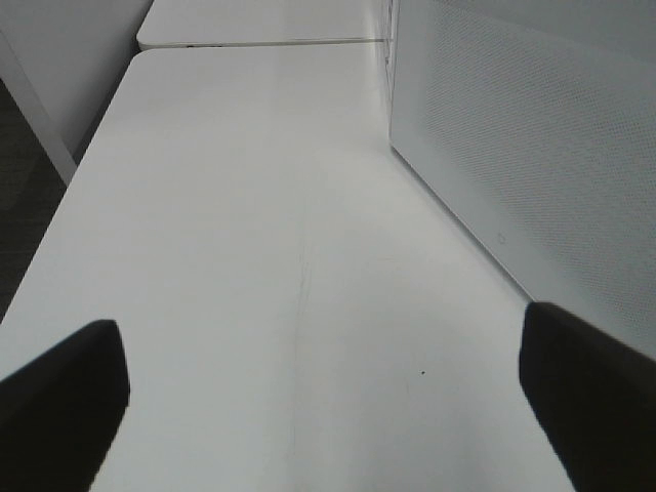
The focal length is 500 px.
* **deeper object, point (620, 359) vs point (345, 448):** Point (345, 448).
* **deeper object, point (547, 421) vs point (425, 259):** Point (425, 259).
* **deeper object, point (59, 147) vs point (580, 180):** Point (59, 147).
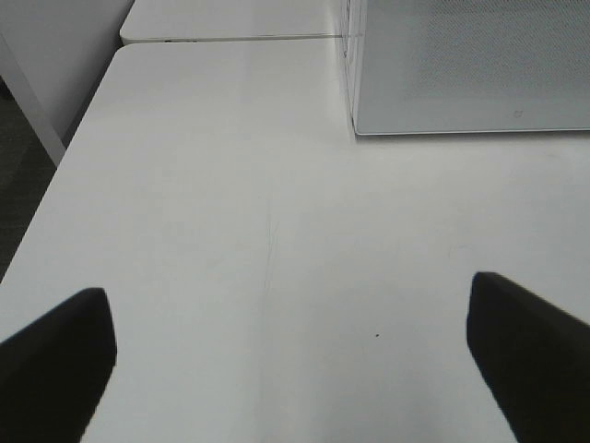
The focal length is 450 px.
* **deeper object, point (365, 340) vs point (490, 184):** Point (490, 184).
